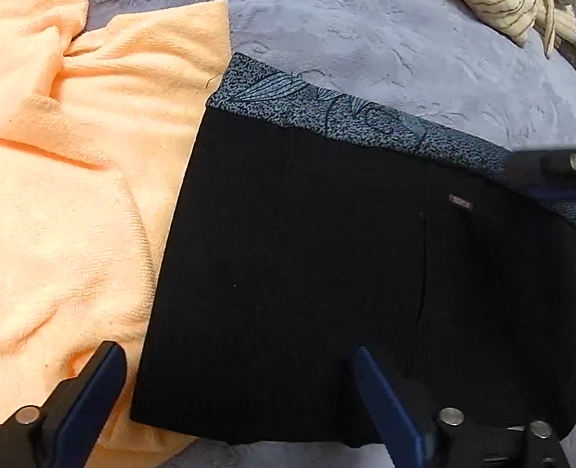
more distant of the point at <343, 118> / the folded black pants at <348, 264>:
the point at <343, 118>
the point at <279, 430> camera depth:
12.3 cm
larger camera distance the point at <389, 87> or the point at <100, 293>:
the point at <389, 87>
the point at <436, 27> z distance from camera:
24.8 cm
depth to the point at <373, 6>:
22.7 cm
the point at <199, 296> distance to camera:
13.0 cm
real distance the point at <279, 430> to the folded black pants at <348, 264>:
7.7 cm
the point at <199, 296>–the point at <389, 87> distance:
17.7 cm
